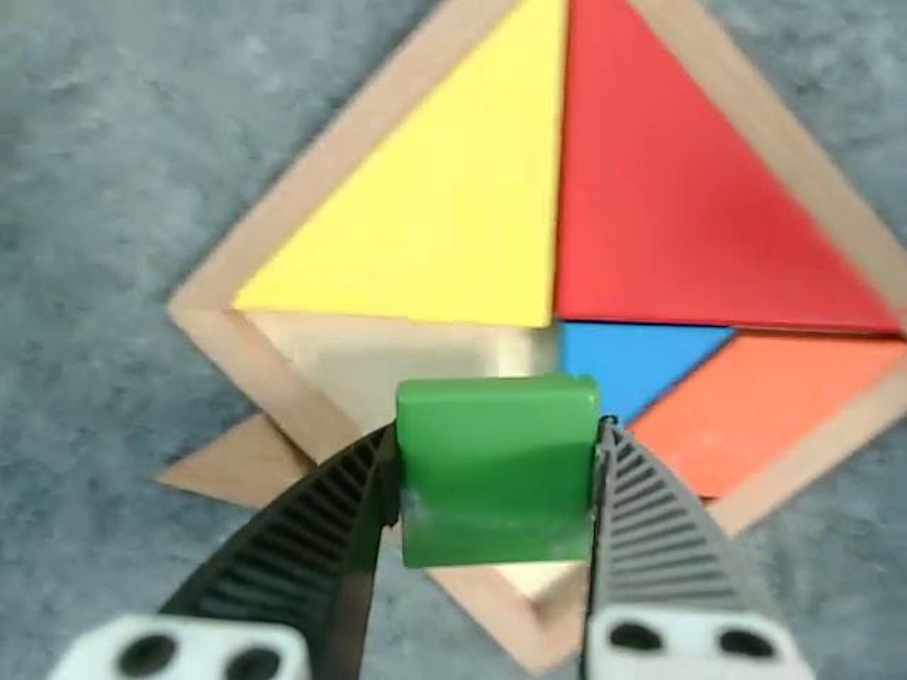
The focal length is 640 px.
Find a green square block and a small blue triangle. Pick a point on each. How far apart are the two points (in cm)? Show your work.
Green square block: pixel (496, 449), depth ≈ 11.8 cm
Small blue triangle: pixel (638, 360), depth ≈ 13.3 cm
Offset across the image ≈ 3.4 cm
Depth offset = 13.3 − 11.8 = 1.5 cm
Distance = √(offset across the image² + depth offset²) = √(3.4² + 1.5²) = 3.7 cm
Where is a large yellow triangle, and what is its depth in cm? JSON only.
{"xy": [435, 233], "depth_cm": 13.2}
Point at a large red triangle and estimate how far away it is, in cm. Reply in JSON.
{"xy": [682, 230], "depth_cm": 12.6}
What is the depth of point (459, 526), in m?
0.123
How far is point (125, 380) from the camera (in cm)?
16.0
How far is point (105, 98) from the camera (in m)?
0.145
